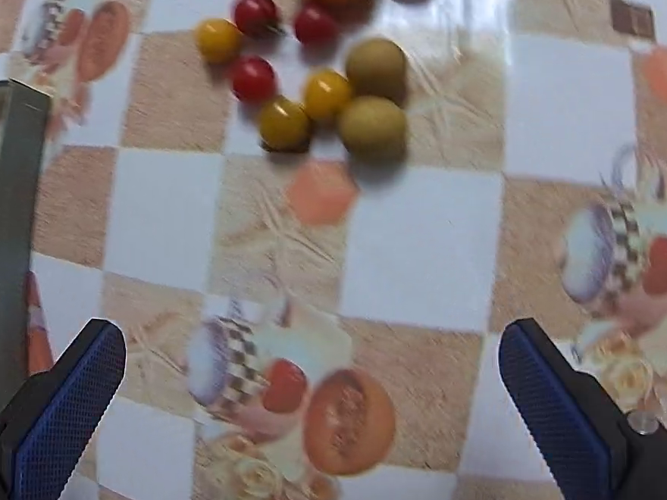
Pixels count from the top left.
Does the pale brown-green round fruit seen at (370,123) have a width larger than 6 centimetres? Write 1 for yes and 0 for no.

0

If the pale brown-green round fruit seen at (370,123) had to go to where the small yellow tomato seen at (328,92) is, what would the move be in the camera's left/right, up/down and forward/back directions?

left 1.6 centimetres, then up 1.5 centimetres, then forward 1.1 centimetres

